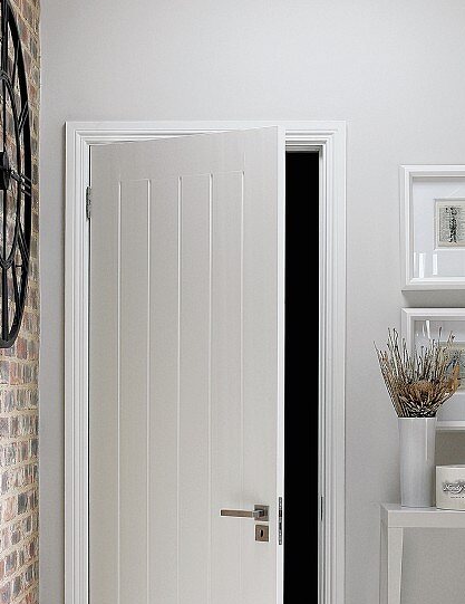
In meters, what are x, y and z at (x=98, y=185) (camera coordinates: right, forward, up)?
(-0.48, 4.22, 0.42)

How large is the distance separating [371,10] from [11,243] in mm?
1577

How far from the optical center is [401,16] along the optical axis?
167 inches

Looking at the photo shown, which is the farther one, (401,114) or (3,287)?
(401,114)

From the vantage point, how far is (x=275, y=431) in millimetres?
3773

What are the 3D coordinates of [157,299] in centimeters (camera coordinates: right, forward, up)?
(-26, 405, 1)

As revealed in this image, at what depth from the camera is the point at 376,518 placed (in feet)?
13.5

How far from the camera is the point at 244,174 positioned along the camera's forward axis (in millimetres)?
3911

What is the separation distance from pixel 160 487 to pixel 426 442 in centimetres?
95

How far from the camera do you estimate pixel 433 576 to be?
4.10 metres

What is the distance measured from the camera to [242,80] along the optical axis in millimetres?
4236

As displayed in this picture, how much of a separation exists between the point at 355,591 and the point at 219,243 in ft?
4.45

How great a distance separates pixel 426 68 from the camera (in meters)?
4.21

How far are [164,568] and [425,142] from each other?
1.80 m

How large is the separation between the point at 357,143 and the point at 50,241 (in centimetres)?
118

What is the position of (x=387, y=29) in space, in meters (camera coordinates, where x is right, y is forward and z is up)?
(0.57, 4.23, 0.99)

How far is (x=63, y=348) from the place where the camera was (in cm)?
421

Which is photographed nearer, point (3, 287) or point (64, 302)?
point (3, 287)

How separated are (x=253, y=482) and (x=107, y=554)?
665 mm

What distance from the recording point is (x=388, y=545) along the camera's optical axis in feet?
12.6
